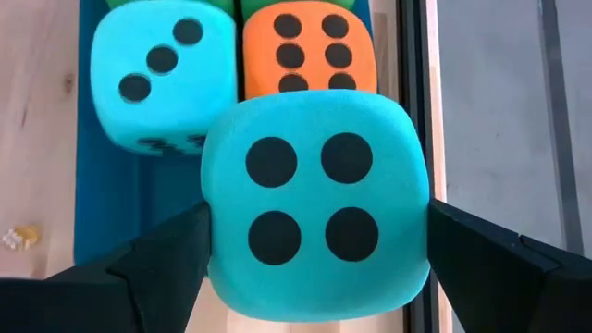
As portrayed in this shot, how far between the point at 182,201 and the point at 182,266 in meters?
0.162

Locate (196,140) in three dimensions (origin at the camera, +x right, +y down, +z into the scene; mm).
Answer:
(-60, -15, 184)

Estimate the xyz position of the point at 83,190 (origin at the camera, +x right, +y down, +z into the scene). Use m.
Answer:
(-0.119, 0.014, 0.167)

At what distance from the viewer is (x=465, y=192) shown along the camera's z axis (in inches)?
44.88

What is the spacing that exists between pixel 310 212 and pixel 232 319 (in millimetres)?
173

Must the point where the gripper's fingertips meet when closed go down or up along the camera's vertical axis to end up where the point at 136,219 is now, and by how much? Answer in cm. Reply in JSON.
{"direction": "down", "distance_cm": 2.1}

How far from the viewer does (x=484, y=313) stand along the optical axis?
2.96 inches

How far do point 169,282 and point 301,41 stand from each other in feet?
0.486

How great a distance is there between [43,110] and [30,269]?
0.394 feet

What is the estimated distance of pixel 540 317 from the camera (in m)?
0.060

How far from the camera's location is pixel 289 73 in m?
0.173

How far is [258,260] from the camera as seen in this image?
9.8 cm

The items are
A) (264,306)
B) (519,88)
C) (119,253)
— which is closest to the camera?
(119,253)

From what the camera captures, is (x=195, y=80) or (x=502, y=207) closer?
(x=195, y=80)

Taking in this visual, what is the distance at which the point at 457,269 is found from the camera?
8.4 cm

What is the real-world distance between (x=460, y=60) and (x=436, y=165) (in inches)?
46.92

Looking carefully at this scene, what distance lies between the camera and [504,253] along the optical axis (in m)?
0.068

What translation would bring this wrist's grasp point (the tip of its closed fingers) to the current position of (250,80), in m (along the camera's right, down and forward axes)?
(-0.036, -0.067, 0.065)

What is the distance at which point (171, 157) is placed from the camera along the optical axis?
234 millimetres

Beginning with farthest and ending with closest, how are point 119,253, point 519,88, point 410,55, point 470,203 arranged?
point 519,88 > point 470,203 > point 410,55 > point 119,253

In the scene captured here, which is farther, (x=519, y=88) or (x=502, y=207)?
(x=519, y=88)

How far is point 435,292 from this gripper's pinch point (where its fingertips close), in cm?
17.4

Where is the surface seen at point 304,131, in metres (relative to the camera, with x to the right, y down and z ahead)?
(0.003, -0.011, 0.099)

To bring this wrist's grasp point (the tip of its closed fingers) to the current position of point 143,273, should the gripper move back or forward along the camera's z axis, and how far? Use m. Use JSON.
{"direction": "back", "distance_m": 0.046}

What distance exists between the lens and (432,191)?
0.250 m

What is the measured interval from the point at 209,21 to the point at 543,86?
1573 millimetres

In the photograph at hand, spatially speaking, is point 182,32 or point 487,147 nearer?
point 182,32
